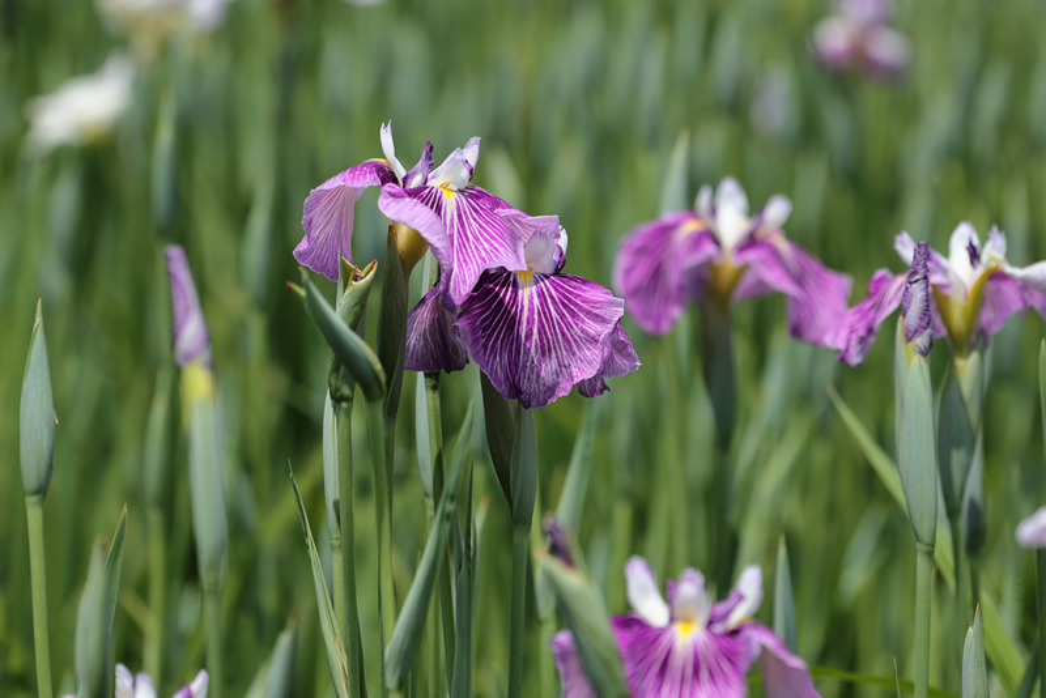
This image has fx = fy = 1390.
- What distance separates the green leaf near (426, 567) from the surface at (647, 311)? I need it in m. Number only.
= 0.422
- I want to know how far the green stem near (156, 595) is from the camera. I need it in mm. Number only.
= 840
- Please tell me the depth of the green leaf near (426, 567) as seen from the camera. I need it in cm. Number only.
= 52.2
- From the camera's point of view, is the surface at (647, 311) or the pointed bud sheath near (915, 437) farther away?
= surface at (647, 311)
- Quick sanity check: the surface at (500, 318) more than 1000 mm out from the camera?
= No.
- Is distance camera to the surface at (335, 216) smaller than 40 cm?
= No.
